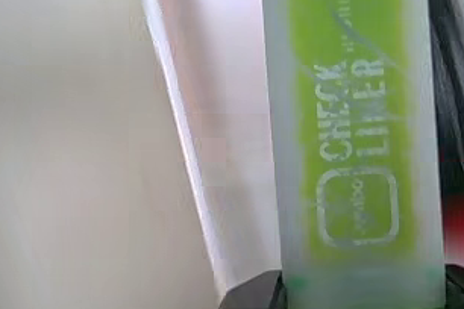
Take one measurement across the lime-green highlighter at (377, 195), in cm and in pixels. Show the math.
Physical span ~ 2.3 cm
Endpoints: (278, 202), (440, 191)
Apparent span = sqrt((440 - 278)**2 + (202 - 191)**2) = 162 px
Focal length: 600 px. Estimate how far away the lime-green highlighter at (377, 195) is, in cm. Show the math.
Distance from the camera = focal length * physical span / apparent span = 600 * 2.3 / 162 = 8.5 cm
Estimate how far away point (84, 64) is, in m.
0.146
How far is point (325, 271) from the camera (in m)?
0.086
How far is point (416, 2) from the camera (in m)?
0.085
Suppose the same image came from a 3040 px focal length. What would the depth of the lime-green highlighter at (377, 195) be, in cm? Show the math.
Distance from the camera = focal length * physical span / apparent span = 3040 * 2.3 / 162 = 43.2 cm
